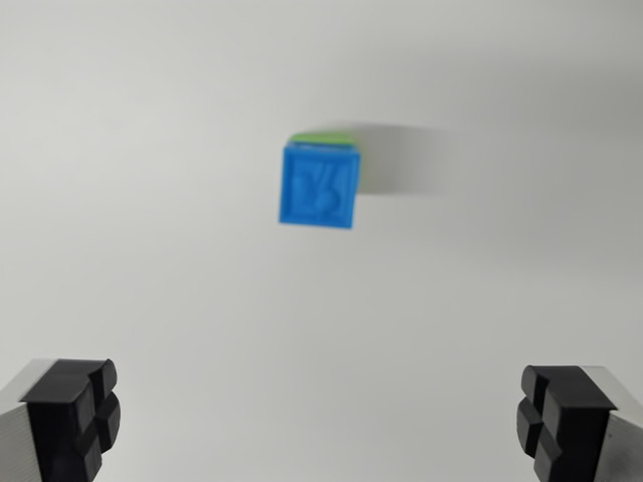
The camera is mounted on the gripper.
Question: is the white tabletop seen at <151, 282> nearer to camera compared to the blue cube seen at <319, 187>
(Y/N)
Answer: N.

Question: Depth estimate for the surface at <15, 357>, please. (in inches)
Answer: 19.9

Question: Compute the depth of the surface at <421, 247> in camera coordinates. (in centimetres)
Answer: 47.3

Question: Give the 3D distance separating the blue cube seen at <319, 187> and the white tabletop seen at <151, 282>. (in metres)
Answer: 0.218

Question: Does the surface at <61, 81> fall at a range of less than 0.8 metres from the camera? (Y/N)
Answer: Y.

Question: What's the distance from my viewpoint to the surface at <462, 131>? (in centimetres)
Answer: 44.3

